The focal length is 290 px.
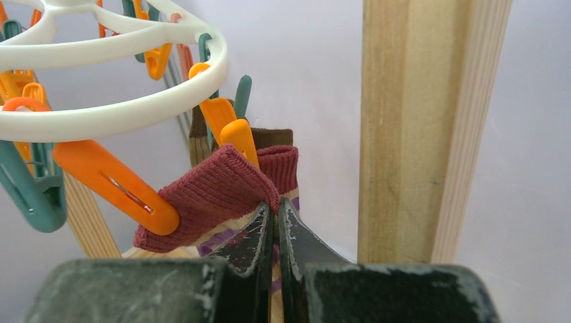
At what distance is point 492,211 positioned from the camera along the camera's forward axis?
36.8 centimetres

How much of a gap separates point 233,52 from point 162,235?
489 mm

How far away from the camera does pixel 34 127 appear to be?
0.332 ft

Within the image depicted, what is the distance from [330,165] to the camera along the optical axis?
1.708 ft

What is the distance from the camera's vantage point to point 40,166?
140 millimetres

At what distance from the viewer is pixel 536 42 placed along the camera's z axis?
0.898ft

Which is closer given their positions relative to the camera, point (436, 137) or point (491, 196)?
point (436, 137)

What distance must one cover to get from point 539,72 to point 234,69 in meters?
0.468

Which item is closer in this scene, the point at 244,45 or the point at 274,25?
the point at 274,25

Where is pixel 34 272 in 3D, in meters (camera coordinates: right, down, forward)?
(-0.525, 0.227, 0.602)

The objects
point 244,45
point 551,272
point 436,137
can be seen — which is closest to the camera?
point 436,137

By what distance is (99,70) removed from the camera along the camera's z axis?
1.987 ft

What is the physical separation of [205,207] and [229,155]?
1.29 inches

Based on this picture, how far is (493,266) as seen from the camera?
1.305ft

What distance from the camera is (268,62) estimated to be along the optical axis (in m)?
0.510

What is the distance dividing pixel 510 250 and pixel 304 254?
0.421 m

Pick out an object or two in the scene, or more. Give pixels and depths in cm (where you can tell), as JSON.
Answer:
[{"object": "orange clip", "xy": [231, 131], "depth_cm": 13.7}, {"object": "hanger ring", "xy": [115, 114]}, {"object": "maroon cuff", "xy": [209, 192], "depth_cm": 13.4}]

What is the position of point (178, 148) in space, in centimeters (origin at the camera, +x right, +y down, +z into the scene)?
(-29.1, -4.1, 78.6)
